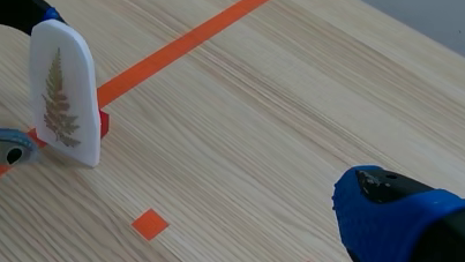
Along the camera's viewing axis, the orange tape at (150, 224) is 323 millimetres out.
